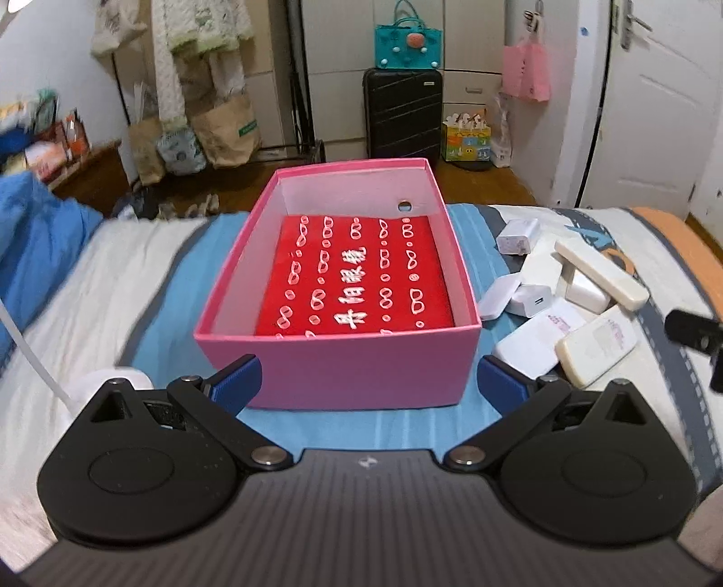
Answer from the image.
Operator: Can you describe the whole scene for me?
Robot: A dark gripper with two rounded black pads reaches towards an open pink box with a red patterned sheet inside, resting on a striped bedspread. A group of white and pale objects lies to the right of the box. Behind the bed are cabinets, a black suitcase, hanging bags and clothes, and a white door.
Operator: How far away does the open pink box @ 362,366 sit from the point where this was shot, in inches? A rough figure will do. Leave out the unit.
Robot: 9
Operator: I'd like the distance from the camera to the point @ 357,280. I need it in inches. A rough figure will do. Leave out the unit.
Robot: 15
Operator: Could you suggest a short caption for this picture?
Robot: Gripper facing an open box on a bed
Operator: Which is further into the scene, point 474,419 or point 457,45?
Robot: point 457,45
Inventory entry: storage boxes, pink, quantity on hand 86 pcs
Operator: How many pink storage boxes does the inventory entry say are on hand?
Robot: 86 pcs
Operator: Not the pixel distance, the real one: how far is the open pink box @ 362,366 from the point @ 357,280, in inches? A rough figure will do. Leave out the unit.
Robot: 6
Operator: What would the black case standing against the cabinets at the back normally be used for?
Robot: It looks like a suitcase, which is used for carrying clothes and belongings when travelling.
